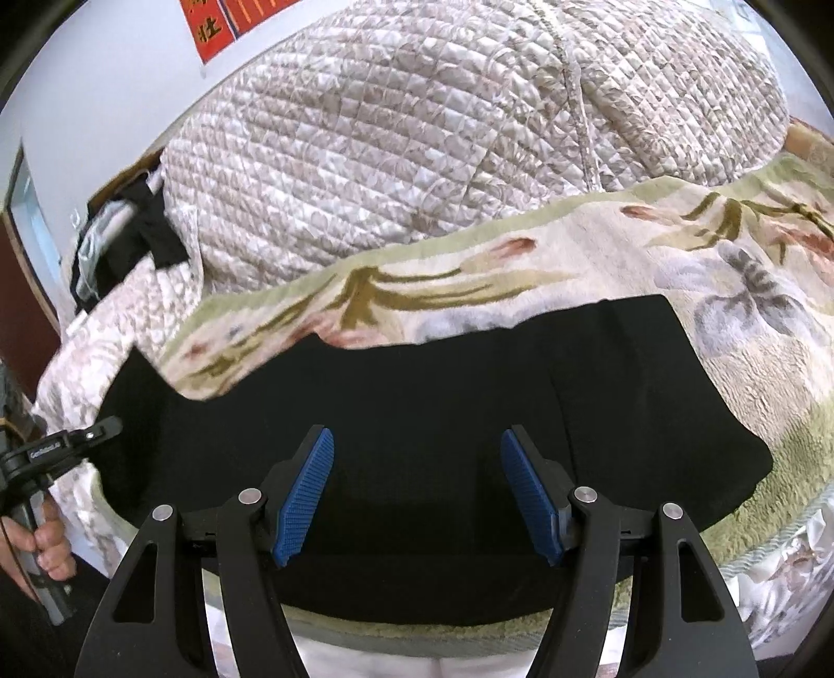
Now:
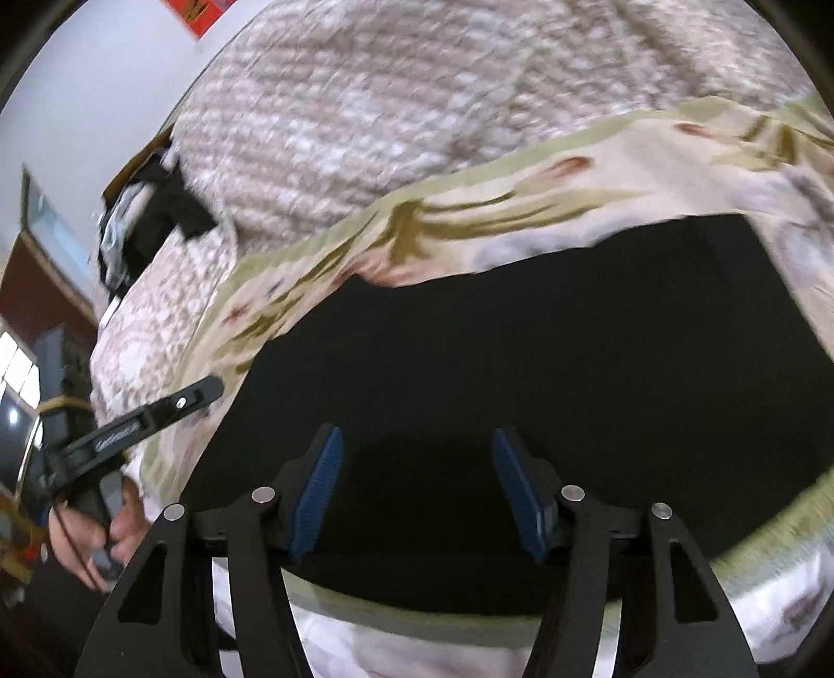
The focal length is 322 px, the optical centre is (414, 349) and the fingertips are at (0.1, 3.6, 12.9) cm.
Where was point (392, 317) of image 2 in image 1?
[342, 375]
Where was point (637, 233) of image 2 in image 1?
[555, 316]
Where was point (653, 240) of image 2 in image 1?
[569, 322]
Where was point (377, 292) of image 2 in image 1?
[328, 352]
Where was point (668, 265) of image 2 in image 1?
[584, 343]
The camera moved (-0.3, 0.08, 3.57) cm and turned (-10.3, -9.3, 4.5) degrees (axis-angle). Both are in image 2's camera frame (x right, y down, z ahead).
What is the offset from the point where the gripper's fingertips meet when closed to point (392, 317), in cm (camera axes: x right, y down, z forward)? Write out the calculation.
Match in image 1: (342, 375)
Lens distortion: small
With the camera's turn undone = (342, 375) rotated by (10.3, 9.3, -4.5) degrees = (395, 320)
Shift in x = 395 − 392 = 3 px, too small to triangulate
Depth by eye ≈ 22.2 cm
Right of the camera = (x − centre x) × depth / focal length = (392 − 414) × 22.2 / 322 = -1.5 cm
Down from the camera = (y − centre y) × depth / focal length = (317 − 349) × 22.2 / 322 = -2.2 cm
Offset = (right, down, depth) − fingertips = (-1.5, -2.2, 22.2) − (0.1, 3.6, 12.9) = (-1.6, -5.8, 9.3) cm
Between the fingers? no
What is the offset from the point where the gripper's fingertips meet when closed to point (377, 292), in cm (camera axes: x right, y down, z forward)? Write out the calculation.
Match in image 1: (328, 352)
Lens distortion: small
With the camera's turn undone = (328, 352) rotated by (10.3, 9.3, -4.5) degrees = (380, 299)
Shift in y = 299 − 292 = 7 px, too small to triangulate
Depth by eye ≈ 25.2 cm
Right of the camera = (x − centre x) × depth / focal length = (377 − 414) × 25.2 / 322 = -2.9 cm
Down from the camera = (y − centre y) × depth / focal length = (292 − 349) × 25.2 / 322 = -4.5 cm
Offset = (right, down, depth) − fingertips = (-2.9, -4.5, 25.2) − (0.1, 3.6, 12.9) = (-3.0, -8.1, 12.3) cm
Between the fingers? no
